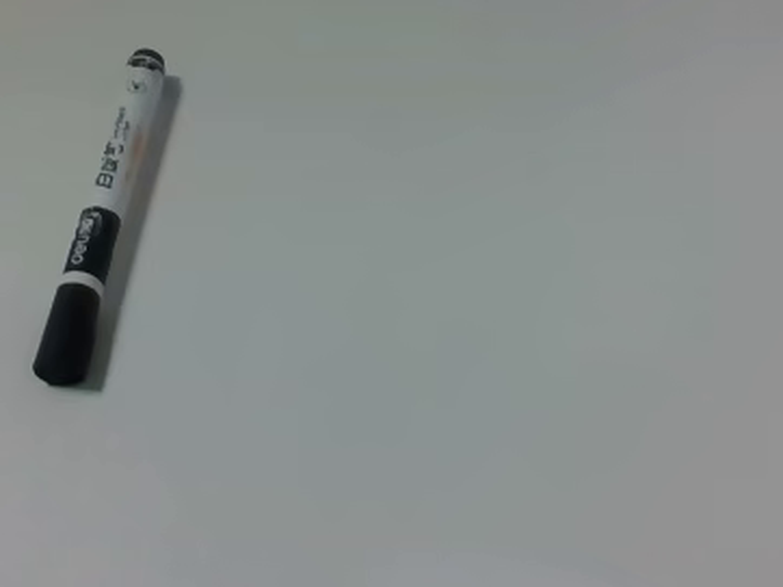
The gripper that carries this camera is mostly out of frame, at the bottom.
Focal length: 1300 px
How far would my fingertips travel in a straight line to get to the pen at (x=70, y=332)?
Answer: 306 millimetres
